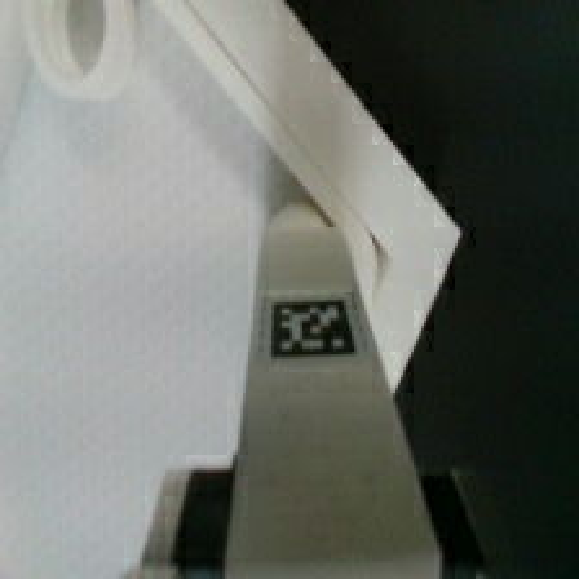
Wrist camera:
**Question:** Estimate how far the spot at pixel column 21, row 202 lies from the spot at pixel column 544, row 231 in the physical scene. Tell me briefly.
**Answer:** Around 23.7 cm.

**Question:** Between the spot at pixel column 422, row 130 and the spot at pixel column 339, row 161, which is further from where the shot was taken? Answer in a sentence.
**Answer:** The spot at pixel column 422, row 130 sits farther back.

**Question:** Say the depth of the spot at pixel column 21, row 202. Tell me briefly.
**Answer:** Roughly 18.0 cm from the viewpoint.

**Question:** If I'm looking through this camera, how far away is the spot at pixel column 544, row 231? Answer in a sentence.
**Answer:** The depth is 19.2 cm.

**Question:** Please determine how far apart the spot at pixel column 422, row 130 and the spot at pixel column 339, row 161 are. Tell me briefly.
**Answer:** Close to 5.0 cm.

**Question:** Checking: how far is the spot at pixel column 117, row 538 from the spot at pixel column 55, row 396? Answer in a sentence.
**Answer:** It comes to 4.9 cm.

